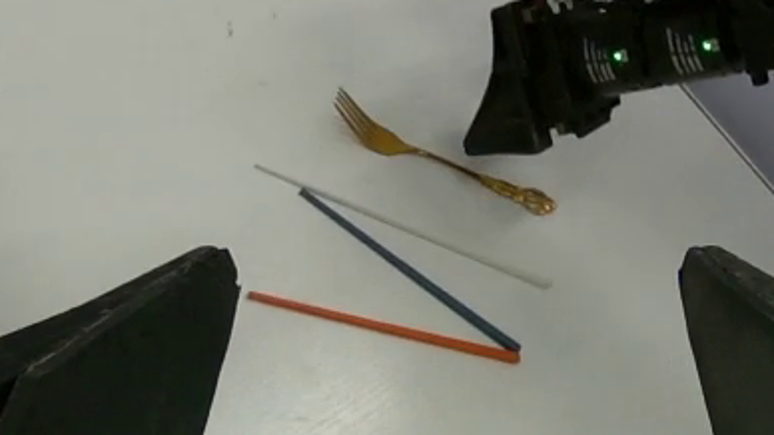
the blue stick @ <465, 312> depth value: 539mm
gripper advance to level with the orange stick @ <501, 354>: 159mm
